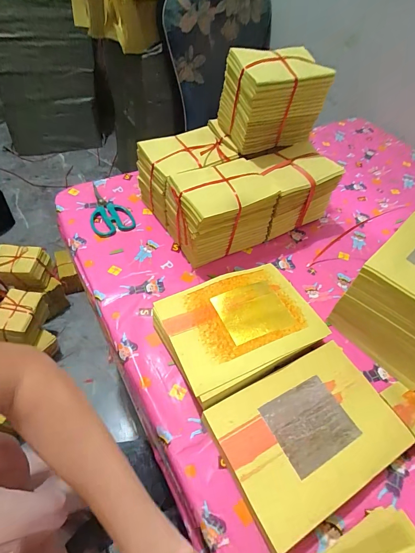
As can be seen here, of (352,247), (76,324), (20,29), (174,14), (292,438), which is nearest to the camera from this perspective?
(292,438)

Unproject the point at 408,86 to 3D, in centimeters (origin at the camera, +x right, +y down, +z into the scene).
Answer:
(70.6, -66.6, 111.8)

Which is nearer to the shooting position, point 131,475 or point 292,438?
point 131,475

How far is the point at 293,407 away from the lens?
420 mm

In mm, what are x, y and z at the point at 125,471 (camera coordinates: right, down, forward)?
(-74, 177, 290)

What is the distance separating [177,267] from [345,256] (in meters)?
0.335

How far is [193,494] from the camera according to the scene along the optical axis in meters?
0.375

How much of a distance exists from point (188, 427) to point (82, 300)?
1058 mm

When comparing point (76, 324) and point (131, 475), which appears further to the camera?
point (76, 324)

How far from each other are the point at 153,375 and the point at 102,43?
56.95 inches

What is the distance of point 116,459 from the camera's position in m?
0.291

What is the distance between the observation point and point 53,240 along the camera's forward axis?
1.584m

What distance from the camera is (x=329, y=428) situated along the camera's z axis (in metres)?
0.405

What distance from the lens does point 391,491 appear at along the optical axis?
391 mm

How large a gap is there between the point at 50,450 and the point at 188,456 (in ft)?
0.582

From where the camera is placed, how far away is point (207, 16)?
1004 millimetres

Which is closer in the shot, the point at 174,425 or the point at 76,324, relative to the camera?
the point at 174,425

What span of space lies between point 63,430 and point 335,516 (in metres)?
0.323

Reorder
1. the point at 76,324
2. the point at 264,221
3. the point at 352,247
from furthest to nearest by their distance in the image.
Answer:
the point at 76,324
the point at 352,247
the point at 264,221

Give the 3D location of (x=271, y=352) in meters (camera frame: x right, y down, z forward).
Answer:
(0.090, 0.106, 0.446)

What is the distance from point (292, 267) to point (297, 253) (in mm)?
40

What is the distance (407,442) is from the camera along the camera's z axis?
40.0cm

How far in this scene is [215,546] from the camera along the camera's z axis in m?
0.347
